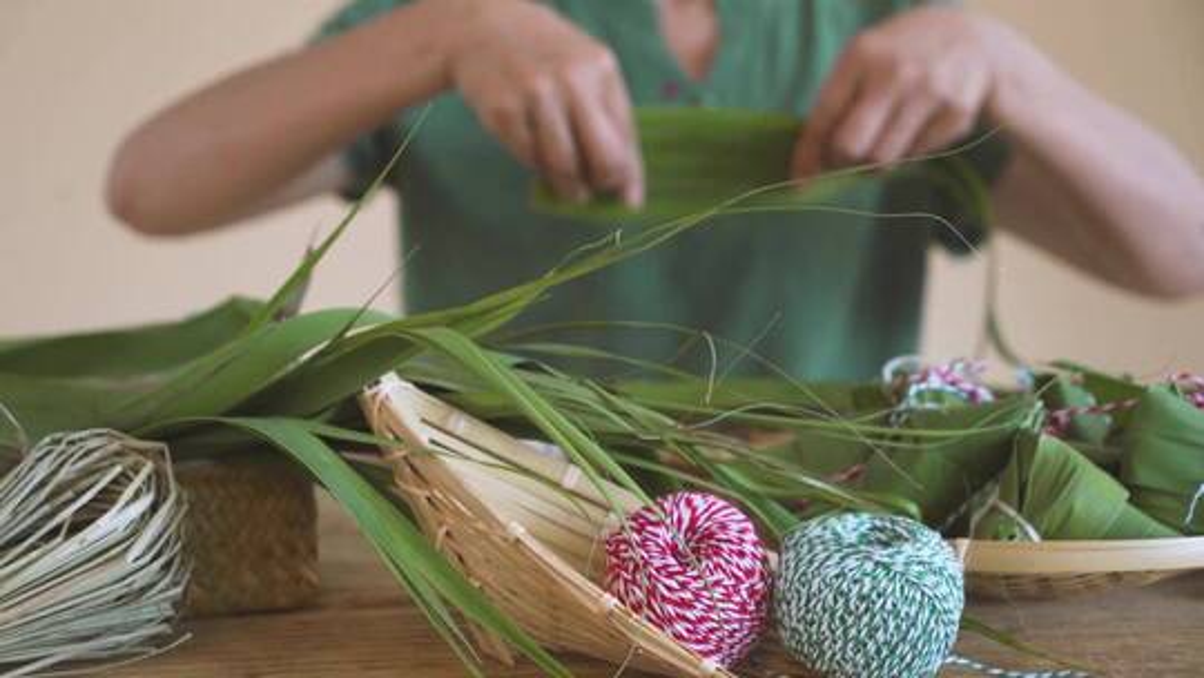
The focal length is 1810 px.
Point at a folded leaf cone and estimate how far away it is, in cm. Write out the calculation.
Pixel: (1062, 498)
Edge pixels: (999, 485), (1176, 534)
Apparent span = sqrt((1176 - 999)^2 + (534 - 485)^2) = 184 px
Real span: about 7.1 cm
Depth = focal length * real span / apparent span = 1810 * 7.1 / 184 = 69.8 cm
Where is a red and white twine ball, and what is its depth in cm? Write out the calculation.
Pixel: (692, 574)
Edge pixels: (632, 514), (756, 636)
Apparent span = sqrt((756 - 632)^2 + (636 - 514)^2) = 174 px
Real span: about 6.2 cm
Depth = focal length * real span / apparent span = 1810 * 6.2 / 174 = 64.5 cm
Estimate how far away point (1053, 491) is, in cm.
70.1
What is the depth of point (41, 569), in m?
0.662
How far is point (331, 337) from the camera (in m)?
0.730
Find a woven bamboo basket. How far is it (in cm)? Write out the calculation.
Pixel: (248, 536)
Edge pixels: (235, 460), (261, 609)
Apparent span = sqrt((261 - 235)^2 + (609 - 460)^2) = 151 px
Real span: about 6.4 cm
Depth = focal length * real span / apparent span = 1810 * 6.4 / 151 = 76.7 cm
